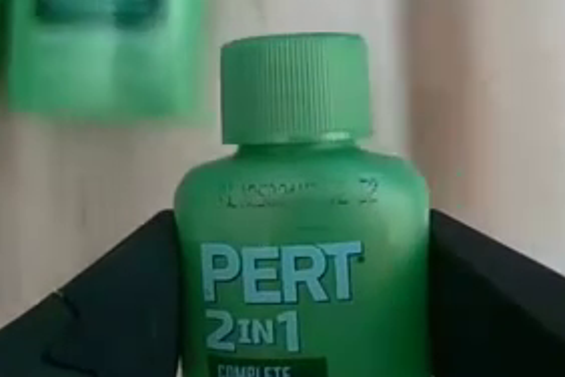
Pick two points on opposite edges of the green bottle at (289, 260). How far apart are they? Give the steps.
True size ~ 3.3 cm
Edges: (183, 265), (425, 255)
Size in pixels = sqrt((425 - 183)**2 + (265 - 255)**2) = 242 px
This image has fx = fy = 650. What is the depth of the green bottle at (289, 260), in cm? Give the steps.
Distance from the camera = focal length * true size / size in pixels = 650 * 3.3 / 242 = 8.9 cm
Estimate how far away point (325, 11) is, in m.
0.136
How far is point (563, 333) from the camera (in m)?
0.064
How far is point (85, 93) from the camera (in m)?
0.115
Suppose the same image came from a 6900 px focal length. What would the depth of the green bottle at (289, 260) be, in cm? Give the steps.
Distance from the camera = focal length * true size / size in pixels = 6900 * 3.3 / 242 = 94.1 cm
